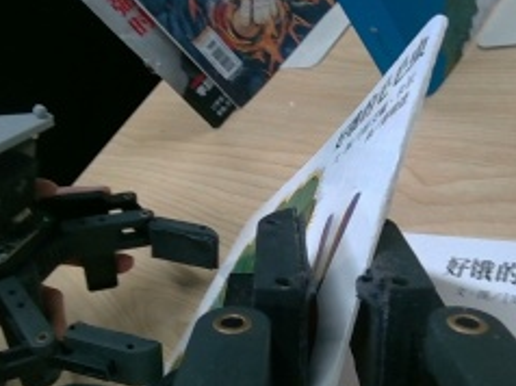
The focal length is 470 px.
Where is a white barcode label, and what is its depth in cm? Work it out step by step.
Location: (209, 42)
Opposite edges: (200, 36), (237, 73)
Size in the image = sqrt((237 - 200)**2 + (73 - 36)**2) = 52 px
True size ~ 4.0 cm
Depth = focal length * true size / size in the image = 470 * 4.0 / 52 = 36.2 cm
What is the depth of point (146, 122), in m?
0.521
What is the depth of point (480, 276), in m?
0.176
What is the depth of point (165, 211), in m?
0.364
